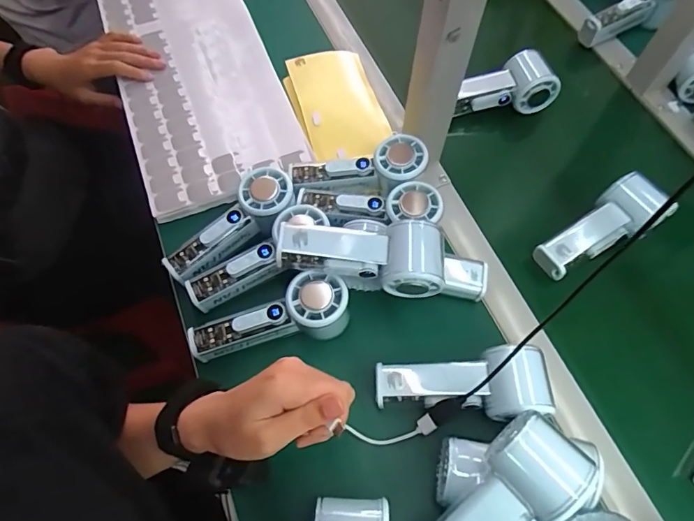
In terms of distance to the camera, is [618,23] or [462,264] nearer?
[462,264]

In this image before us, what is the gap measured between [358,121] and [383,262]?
0.269 meters

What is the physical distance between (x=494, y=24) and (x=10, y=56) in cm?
80.8

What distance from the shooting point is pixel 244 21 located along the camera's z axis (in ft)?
2.124

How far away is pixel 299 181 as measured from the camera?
20.40 inches

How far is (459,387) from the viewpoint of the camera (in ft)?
1.356

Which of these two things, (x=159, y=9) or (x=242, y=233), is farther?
(x=159, y=9)

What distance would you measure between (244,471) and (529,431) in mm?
215

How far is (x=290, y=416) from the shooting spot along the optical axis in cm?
29.7

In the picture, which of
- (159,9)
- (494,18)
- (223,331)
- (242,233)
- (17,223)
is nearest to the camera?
(223,331)

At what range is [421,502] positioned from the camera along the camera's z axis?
413 millimetres

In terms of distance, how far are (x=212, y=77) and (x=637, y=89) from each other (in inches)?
22.73

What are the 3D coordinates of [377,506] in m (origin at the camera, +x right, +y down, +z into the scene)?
(0.024, 0.198, 0.372)

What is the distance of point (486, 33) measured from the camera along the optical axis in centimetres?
91.3

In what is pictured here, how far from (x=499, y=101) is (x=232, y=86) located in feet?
1.137

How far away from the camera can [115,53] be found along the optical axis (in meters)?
0.617

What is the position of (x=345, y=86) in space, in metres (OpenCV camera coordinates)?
(-0.002, -0.231, 0.614)

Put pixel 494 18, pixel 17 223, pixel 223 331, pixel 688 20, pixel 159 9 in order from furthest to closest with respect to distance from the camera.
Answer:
pixel 494 18, pixel 159 9, pixel 17 223, pixel 688 20, pixel 223 331

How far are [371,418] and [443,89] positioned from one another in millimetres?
332

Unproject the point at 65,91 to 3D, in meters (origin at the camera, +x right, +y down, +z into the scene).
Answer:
(-0.377, -0.226, 0.620)

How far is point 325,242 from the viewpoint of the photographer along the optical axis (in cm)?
41.9

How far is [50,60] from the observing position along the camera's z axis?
632 mm

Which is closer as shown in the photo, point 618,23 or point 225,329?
point 225,329
